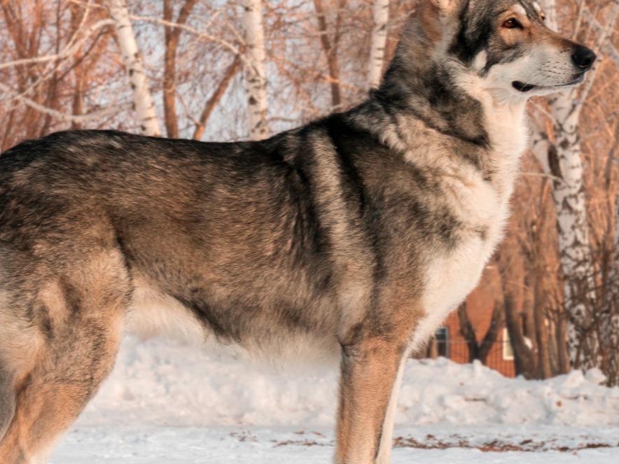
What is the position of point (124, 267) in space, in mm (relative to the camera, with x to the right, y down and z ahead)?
(-739, 143, 4188)

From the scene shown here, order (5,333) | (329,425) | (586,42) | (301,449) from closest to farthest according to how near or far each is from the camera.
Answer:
(5,333), (301,449), (329,425), (586,42)

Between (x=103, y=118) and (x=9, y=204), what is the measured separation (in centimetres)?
1209

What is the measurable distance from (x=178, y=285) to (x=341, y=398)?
2.68 feet

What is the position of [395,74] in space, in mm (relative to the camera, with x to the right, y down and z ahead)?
(402, -733, 4899)

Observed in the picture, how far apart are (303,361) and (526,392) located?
725 cm

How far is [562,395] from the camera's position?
11257 mm

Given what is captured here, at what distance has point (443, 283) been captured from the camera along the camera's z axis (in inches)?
174

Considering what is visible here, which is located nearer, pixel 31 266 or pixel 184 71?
pixel 31 266

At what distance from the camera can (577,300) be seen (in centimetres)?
1288

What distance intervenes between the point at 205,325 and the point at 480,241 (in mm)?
1240

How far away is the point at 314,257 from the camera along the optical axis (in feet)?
14.6

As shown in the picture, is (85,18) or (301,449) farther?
(85,18)

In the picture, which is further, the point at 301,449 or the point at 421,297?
the point at 301,449

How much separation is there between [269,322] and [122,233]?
727mm

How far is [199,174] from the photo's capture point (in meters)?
4.41

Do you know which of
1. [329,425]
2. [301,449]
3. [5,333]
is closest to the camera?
[5,333]

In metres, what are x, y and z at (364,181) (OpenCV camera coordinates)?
(0.24, -0.22, 4.56)

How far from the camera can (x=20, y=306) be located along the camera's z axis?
13.5ft

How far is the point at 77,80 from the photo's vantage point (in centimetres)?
2044

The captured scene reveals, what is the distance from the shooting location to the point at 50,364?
13.4ft

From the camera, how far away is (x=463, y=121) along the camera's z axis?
15.4ft

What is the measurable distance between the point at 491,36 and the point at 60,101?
16539mm
